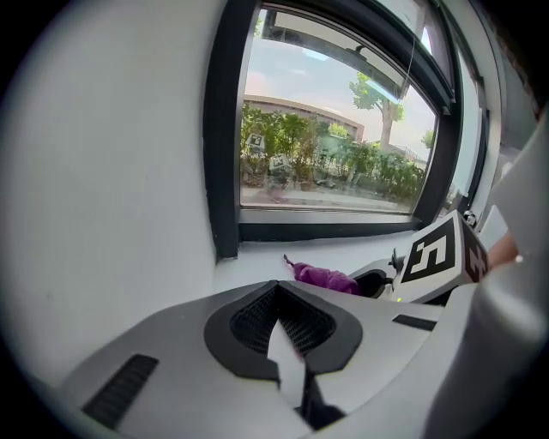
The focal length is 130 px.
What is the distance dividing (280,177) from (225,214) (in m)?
0.200

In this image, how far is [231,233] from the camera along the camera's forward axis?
23.2 centimetres

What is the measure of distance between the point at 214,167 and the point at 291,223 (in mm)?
205

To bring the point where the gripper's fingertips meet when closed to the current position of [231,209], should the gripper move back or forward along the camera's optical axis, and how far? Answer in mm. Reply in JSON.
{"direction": "forward", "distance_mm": 98}

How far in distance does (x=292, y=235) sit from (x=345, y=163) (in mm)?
276

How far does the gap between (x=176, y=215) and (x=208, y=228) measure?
4.03 inches

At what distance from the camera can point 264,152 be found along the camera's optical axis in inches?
12.20

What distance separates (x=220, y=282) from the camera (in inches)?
8.26

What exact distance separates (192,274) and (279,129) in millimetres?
348

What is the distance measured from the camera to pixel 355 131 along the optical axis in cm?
31.1

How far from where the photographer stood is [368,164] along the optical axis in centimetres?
36.7

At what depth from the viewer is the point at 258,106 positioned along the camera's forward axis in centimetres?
25.5

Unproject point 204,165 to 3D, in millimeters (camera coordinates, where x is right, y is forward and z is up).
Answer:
(-101, 165, 76)

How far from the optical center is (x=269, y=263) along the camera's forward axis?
263mm

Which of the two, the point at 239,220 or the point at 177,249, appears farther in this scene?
the point at 239,220

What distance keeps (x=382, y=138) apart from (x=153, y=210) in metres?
0.584

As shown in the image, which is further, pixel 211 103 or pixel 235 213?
pixel 235 213

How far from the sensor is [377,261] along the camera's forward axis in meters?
0.164

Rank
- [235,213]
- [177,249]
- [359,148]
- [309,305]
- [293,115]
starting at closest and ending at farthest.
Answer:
[309,305], [177,249], [235,213], [293,115], [359,148]

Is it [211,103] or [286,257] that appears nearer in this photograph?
[211,103]

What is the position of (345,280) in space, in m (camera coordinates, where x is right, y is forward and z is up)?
(0.100, 0.162, -0.090)

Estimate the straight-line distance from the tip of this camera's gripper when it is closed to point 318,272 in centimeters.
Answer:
11.5

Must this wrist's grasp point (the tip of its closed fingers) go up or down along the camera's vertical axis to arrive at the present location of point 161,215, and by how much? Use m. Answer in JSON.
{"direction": "up", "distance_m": 0.055}

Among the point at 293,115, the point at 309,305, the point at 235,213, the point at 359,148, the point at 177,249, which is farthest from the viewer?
the point at 359,148

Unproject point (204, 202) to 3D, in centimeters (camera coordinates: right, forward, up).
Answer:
(-10.7, 18.2, 2.3)

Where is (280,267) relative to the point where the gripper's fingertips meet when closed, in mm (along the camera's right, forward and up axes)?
(4, 149, -49)

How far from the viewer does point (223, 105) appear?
130mm
